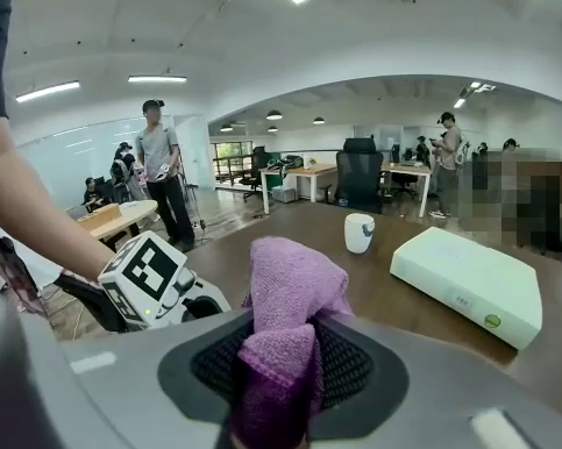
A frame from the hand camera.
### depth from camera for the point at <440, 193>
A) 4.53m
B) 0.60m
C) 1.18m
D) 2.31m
D) 2.31m

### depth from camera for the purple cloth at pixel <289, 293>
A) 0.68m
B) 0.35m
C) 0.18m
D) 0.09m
D) 0.09m

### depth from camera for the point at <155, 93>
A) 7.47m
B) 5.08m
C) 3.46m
C) 3.46m

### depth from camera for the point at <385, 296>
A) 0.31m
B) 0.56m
A) 0.31m

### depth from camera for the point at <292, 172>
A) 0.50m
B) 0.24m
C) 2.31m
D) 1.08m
C) 2.31m

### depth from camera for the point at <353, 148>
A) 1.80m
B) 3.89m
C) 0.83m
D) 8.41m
A) 1.80m

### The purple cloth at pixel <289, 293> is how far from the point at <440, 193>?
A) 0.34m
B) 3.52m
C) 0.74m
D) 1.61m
B) 3.52m

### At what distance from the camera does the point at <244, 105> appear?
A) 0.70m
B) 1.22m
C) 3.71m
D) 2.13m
C) 3.71m

